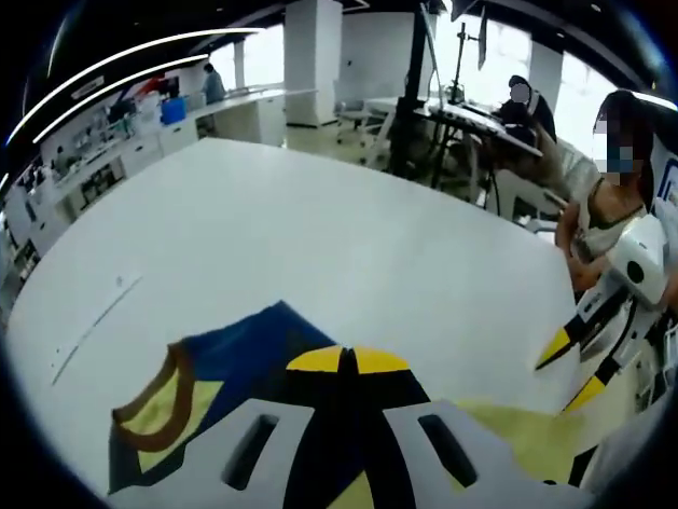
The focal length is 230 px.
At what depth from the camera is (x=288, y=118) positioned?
341.8 centimetres

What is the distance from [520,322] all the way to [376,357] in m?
0.218

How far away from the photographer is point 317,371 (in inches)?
3.36

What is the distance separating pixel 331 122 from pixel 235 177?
3.800 m

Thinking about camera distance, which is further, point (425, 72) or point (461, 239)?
point (425, 72)

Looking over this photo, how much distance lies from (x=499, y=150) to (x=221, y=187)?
1.526 m

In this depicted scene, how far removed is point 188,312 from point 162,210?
0.277 meters

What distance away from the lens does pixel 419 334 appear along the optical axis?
0.645 ft

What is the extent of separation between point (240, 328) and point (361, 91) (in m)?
3.660

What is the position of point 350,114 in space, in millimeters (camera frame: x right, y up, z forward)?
(143, 1839, 2609)

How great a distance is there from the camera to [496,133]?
33.0cm

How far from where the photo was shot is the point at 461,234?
11.96 inches

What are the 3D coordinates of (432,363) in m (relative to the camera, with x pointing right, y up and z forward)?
(0.083, -0.098, 0.174)

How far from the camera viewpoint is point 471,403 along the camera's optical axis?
0.139 metres

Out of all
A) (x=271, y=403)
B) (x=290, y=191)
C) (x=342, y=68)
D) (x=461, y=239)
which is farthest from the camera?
(x=342, y=68)

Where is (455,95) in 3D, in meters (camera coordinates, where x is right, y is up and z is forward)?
(0.730, 1.009, 1.046)

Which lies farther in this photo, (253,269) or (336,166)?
(336,166)

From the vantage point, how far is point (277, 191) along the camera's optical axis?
1.245 ft

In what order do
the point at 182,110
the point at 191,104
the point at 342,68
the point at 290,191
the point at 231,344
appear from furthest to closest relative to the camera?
the point at 342,68 > the point at 191,104 > the point at 182,110 > the point at 290,191 > the point at 231,344

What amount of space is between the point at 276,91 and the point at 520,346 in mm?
3860

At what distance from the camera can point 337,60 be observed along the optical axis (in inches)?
113.58

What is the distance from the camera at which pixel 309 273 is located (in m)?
0.251

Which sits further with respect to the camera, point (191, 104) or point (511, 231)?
point (191, 104)
